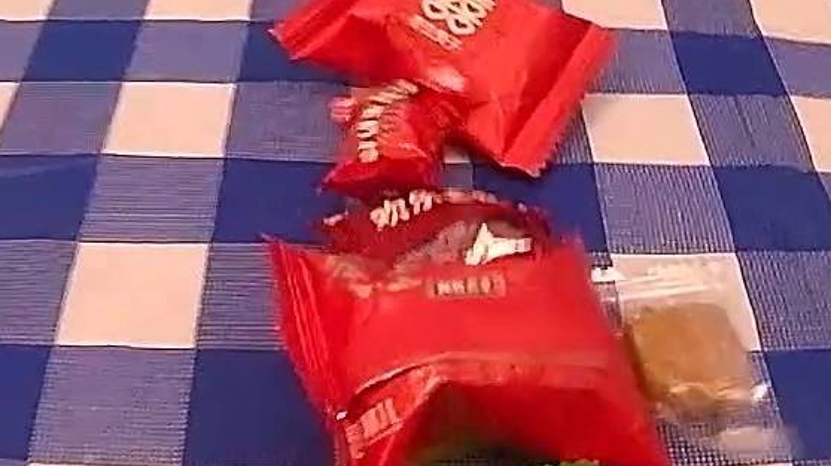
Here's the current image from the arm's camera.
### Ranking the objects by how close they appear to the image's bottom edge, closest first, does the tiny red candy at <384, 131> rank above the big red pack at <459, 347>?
no

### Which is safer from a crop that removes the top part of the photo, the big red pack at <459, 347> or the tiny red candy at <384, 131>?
the big red pack

